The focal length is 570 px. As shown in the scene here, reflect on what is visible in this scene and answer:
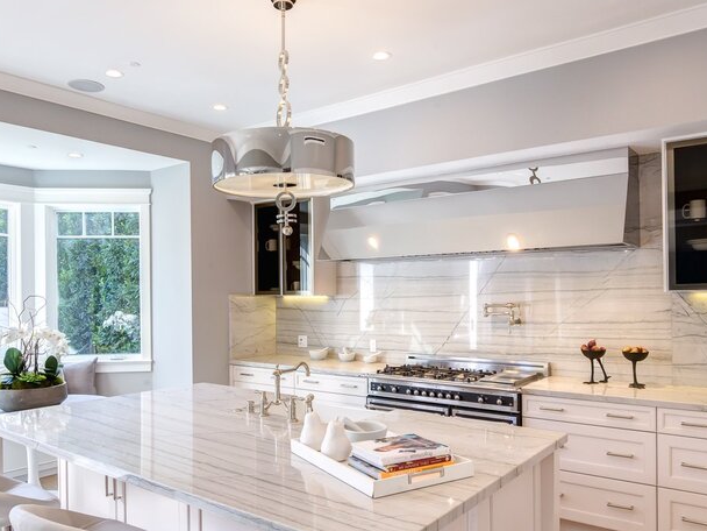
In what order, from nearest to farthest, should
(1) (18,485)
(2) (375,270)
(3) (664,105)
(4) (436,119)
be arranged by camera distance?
(1) (18,485), (3) (664,105), (4) (436,119), (2) (375,270)

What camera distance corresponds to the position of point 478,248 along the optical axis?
156 inches

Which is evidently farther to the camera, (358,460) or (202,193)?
(202,193)

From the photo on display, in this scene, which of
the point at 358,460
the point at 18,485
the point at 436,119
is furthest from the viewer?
the point at 436,119

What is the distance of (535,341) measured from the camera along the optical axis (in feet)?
13.3

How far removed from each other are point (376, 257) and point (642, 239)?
6.31 feet

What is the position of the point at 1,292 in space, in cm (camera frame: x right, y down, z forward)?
(-317, 25, 511)

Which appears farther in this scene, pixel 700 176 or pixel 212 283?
pixel 212 283

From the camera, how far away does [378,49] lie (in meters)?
3.42

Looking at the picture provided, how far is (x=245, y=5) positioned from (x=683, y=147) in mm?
2489

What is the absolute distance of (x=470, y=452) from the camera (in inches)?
78.3

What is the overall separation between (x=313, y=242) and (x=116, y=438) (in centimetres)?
293

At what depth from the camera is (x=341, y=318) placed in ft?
17.0

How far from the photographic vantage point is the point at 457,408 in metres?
3.69

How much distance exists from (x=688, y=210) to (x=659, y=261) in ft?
1.45

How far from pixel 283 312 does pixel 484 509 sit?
4002mm

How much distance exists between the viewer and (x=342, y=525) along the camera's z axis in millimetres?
1388

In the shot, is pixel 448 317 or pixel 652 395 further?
pixel 448 317

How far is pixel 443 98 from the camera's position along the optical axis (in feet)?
13.0

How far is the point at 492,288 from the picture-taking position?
4.27m

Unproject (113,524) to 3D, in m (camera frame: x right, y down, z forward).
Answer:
(-0.88, 0.95, 2.04)

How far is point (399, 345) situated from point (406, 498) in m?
3.19

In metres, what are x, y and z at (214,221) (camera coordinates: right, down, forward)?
(-1.24, -0.38, 5.10)
